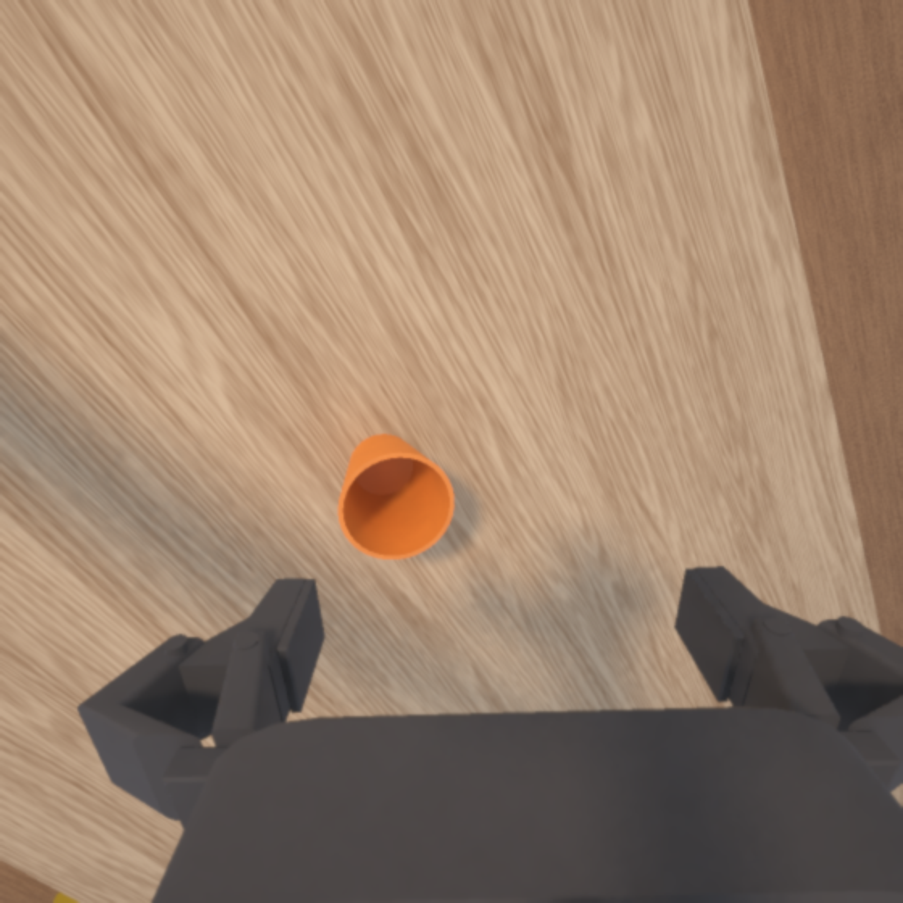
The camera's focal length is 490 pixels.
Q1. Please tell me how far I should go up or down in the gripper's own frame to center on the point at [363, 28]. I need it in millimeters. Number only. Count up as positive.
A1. 203

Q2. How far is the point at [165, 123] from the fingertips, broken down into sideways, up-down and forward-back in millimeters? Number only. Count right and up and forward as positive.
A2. -175, 149, 229

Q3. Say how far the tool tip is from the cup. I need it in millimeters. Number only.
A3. 253

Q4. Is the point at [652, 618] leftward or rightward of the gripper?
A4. right

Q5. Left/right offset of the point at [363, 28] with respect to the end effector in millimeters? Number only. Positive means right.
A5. -64

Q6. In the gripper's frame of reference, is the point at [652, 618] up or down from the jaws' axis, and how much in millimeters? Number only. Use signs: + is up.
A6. -268

